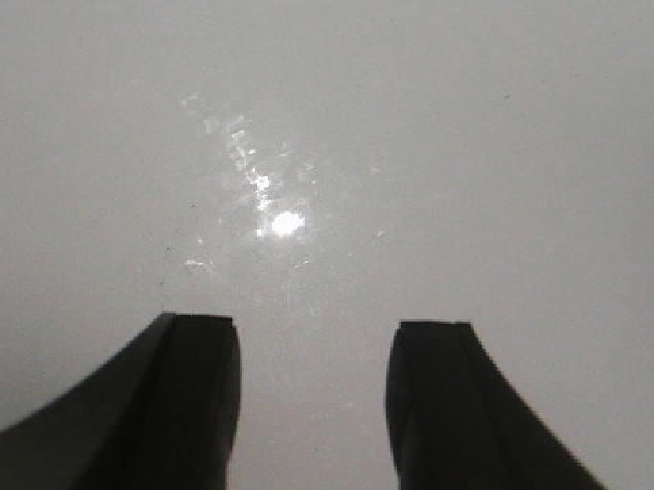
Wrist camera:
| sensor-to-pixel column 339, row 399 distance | 32.2 centimeters. |
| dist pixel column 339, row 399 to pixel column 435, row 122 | 17.5 centimeters. |
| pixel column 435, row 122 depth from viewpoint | 39.5 centimeters. |
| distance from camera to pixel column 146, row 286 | 35.5 centimeters. |
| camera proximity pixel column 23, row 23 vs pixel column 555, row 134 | Pixel column 555, row 134. |
